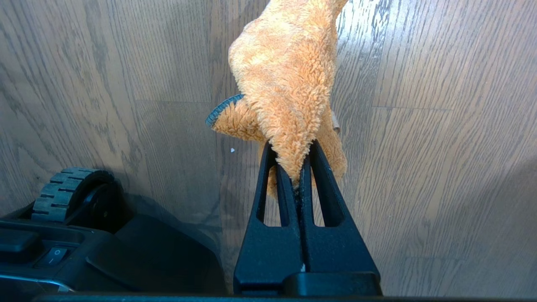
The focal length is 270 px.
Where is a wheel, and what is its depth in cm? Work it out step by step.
Location: (64, 192)
Edge pixels: (54, 175), (78, 205)
Apparent size = √((78 − 54)² + (205 − 175)²) = 38 px
Real size ≈ 6.0 cm
Distance = focal length × real size ÷ apparent size = 270 × 6.0 ÷ 38 = 42.6 cm
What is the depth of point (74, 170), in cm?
43.0
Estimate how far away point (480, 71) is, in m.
0.376
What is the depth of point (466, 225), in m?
0.498
